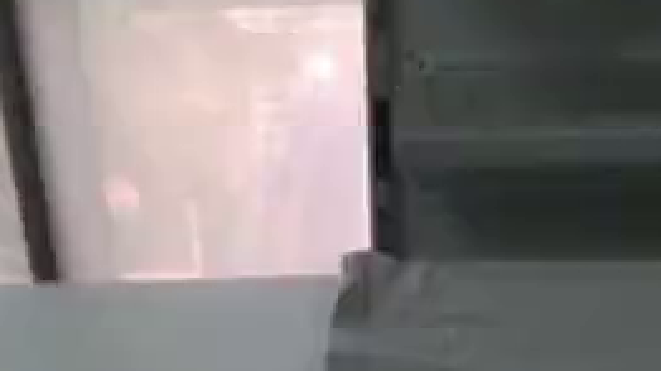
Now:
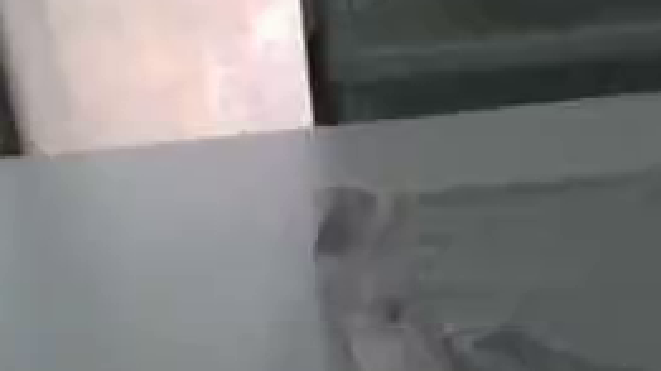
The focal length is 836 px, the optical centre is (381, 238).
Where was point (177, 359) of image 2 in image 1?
out of view
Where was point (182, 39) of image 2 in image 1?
[230, 93]
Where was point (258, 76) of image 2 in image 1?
[310, 140]
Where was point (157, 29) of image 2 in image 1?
[204, 81]
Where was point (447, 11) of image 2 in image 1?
[534, 88]
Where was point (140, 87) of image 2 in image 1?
[179, 142]
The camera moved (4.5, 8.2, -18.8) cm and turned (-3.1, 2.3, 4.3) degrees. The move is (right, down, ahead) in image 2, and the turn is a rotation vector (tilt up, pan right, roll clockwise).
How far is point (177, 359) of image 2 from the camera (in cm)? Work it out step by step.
Same point in image 1: out of view, so can't triangulate
Depth ≈ 36.8 cm
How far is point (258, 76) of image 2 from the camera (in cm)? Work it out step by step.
Same point in image 1: (310, 140)
Lens distortion: small
Without the rotation = (310, 140) rotated by (3.1, -2.3, -4.3) degrees = (266, 100)
Parallax in y = 100 - 76 = 24 px
Pixels from centre = 100 - 238 = -138 px
Depth = (focal length · move down - pixels from centre · move ahead) / parallax = (836 · 8.2 - (-138) · (-18.8)) / 24 = (6855.2 - 2594.4) / 24 = 4260.8 / 24 = 177.5 cm
